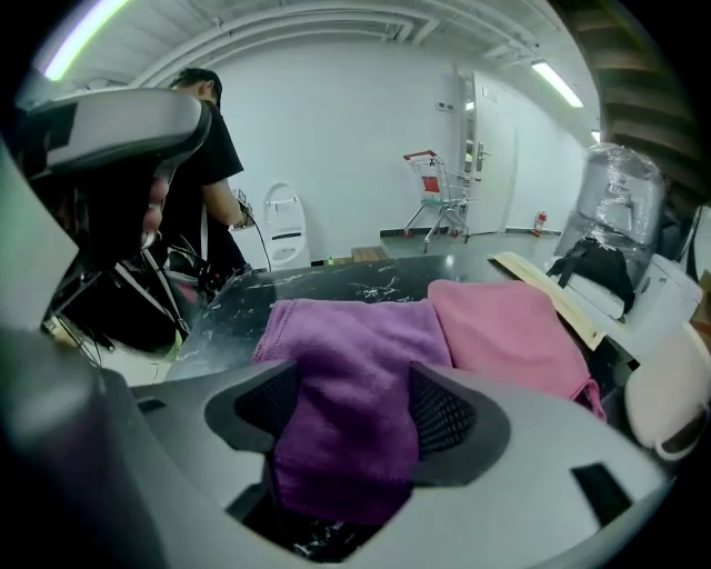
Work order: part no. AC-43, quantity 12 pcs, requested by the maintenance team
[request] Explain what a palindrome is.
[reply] A palindrome is a word or phrase that reads the same forwards and backwards, such as "level".
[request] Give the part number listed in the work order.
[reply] The part number listed is AC-43.
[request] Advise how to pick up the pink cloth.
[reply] Pinch a raised fold or edge of the cloth and lift it slowly so it doesn't drag on its neighbour.
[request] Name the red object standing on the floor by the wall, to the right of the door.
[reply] A fire extinguisher
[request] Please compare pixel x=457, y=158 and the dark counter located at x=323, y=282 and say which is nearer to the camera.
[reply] The dark counter located at x=323, y=282.
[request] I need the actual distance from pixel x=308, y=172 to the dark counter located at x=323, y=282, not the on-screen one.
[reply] 167 cm.
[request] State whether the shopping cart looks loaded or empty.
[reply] It looks empty
